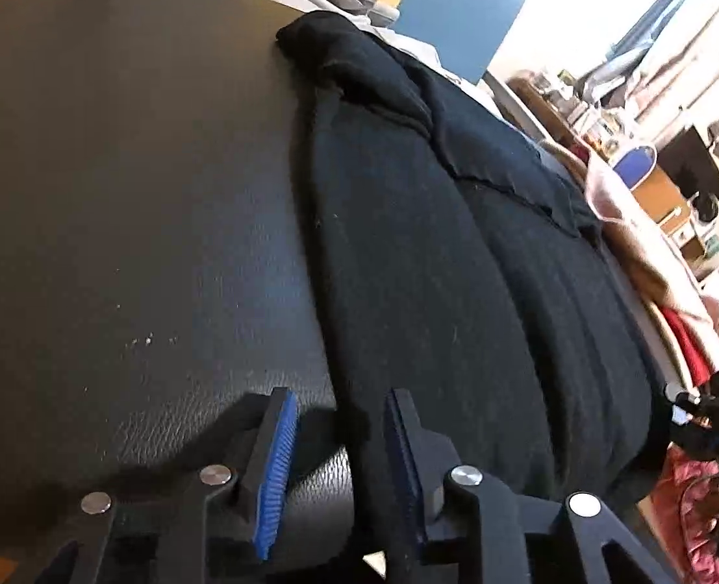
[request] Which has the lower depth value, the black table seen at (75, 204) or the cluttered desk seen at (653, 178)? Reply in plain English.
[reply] Pretty sure it's the black table.
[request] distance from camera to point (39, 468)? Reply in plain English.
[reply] It's roughly 74 millimeters from the lens.
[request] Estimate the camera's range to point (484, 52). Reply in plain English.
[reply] About 1015 millimeters.
